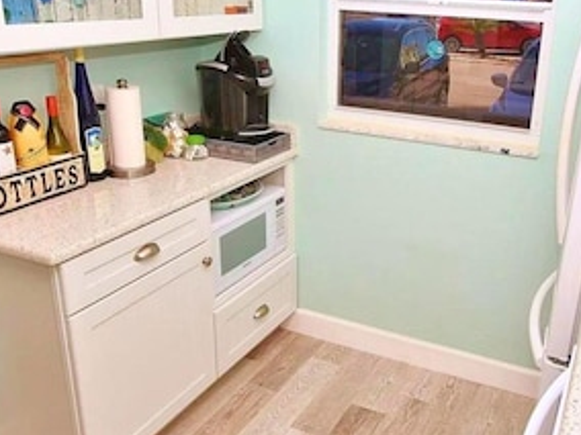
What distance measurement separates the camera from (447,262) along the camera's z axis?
232 cm

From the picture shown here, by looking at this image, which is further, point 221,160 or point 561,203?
point 221,160

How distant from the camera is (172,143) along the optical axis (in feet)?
7.55

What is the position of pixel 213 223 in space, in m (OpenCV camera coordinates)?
(-0.25, 0.02, 2.13)

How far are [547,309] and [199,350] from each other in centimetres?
127

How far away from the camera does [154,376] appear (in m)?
1.99

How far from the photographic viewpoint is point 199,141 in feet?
7.70

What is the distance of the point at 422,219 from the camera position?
231cm

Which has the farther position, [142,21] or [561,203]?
[142,21]

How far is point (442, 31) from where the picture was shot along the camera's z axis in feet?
7.00

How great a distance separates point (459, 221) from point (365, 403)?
789mm

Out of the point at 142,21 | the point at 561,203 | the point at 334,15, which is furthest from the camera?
the point at 334,15

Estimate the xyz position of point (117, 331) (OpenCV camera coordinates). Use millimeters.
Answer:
(-476, 320, 1808)

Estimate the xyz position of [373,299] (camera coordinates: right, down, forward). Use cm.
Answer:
(36, 35, 256)

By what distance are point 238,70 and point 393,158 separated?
26.6 inches

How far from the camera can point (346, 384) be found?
2437mm

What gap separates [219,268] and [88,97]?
717 mm

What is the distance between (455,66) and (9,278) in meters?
1.59

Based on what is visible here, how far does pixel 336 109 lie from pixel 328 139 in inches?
5.3

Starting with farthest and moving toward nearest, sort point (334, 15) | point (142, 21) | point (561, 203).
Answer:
point (334, 15), point (142, 21), point (561, 203)

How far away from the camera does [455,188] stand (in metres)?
2.19

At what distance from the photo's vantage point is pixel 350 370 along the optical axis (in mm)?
2522

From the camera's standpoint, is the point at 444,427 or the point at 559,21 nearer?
the point at 559,21
